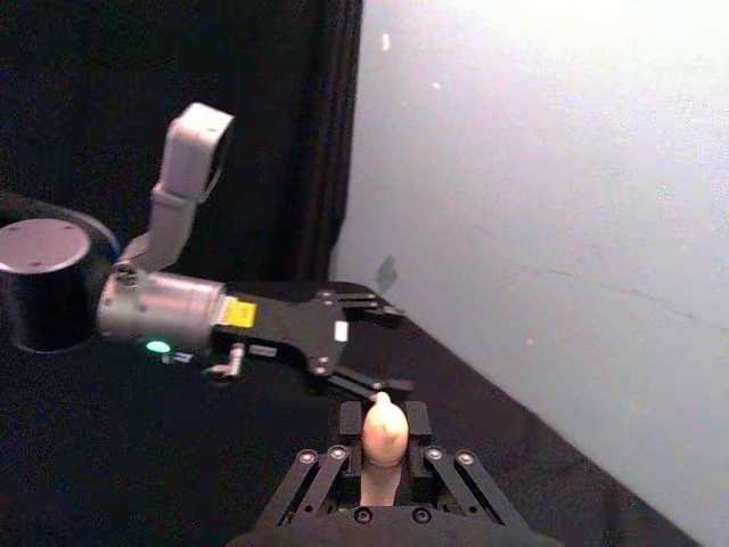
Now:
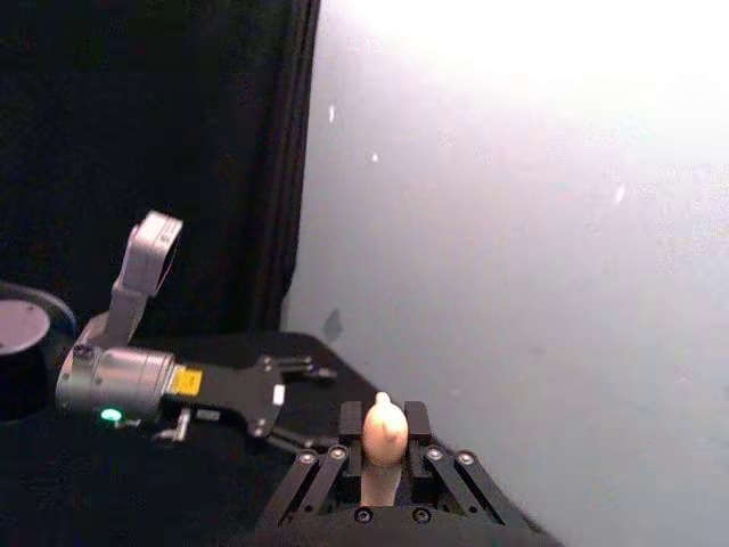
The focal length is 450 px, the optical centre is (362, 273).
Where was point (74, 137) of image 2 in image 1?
[115, 71]
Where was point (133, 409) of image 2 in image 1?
[182, 340]
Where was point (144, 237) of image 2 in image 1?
[187, 127]
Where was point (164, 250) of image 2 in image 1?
[212, 142]
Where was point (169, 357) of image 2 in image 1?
[219, 286]
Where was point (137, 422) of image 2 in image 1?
[187, 356]
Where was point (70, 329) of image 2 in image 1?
[111, 255]
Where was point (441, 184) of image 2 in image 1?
[518, 106]
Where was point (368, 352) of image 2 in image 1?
[426, 300]
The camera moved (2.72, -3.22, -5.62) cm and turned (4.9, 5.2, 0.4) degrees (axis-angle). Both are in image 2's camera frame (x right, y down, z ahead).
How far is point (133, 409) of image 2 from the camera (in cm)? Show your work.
In image 1: (182, 340)
Lens distortion: small
Without the rotation = (182, 340) rotated by (-4.9, -5.2, -0.4) degrees = (130, 385)
Shift in y = 385 - 409 = -24 px
Pixels from centre = 385 - 273 = 112 px
Depth = (focal length * move down - pixels from centre * move ahead) / shift = (450 * (-3.22) - 112 * (-5.62)) / (-24) = (-1449 - (-629.44)) / (-24) = -819.56 / (-24) = 34.1 cm
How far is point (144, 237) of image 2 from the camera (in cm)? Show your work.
In image 1: (187, 127)
Lens distortion: small
Without the rotation = (187, 127) rotated by (-4.9, -5.2, -0.4) degrees = (142, 165)
Shift in y = 165 - 237 = -72 px
Pixels from centre = 165 - 273 = -108 px
Depth = (focal length * move down - pixels from centre * move ahead) / shift = (450 * (-3.22) - (-108) * (-5.62)) / (-72) = (-1449 - 606.96) / (-72) = -2055.96 / (-72) = 28.6 cm
